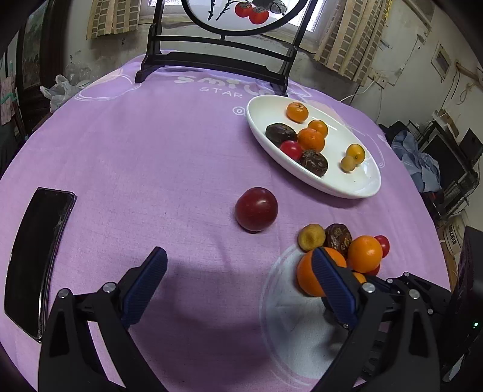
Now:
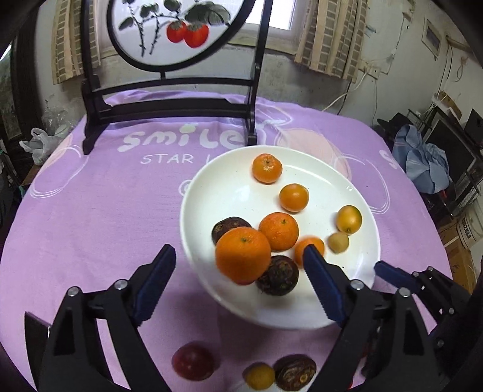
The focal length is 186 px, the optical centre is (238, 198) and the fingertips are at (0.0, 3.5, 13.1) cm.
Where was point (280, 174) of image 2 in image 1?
[306, 117]
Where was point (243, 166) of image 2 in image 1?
[280, 108]
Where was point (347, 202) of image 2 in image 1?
[354, 142]
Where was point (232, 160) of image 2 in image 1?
[274, 101]
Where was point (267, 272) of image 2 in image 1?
[306, 155]
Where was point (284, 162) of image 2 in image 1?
[308, 114]
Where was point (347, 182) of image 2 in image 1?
[354, 136]
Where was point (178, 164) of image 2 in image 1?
[231, 96]
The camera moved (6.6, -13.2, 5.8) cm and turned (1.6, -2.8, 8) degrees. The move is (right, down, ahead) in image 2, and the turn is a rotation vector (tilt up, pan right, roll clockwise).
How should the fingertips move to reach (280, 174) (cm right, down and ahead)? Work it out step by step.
Same point in image 1: (306, 117)
Lens distortion: too large to triangulate
Depth by eye ≈ 25.9 cm
Right of the camera ≈ 6.0 cm
Down from the camera ≈ -3.5 cm
Offset = (right, down, depth) - fingertips = (6.0, -3.5, 25.9) - (0.0, 3.5, 13.1) = (6.0, -7.0, 12.8) cm
Between the fingers? no
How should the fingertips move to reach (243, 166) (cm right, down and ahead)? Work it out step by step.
Same point in image 1: (280, 108)
Lens distortion: too large to triangulate
Depth by eye ≈ 26.6 cm
Right of the camera = (x - centre x) * depth / focal length = (243 - 238) * 26.6 / 186 = 0.7 cm
Down from the camera = (y - centre y) * depth / focal length = (166 - 198) * 26.6 / 186 = -4.6 cm
Offset = (right, down, depth) - fingertips = (0.7, -4.6, 26.6) - (0.0, 3.5, 13.1) = (0.7, -8.1, 13.5) cm
Between the fingers? no
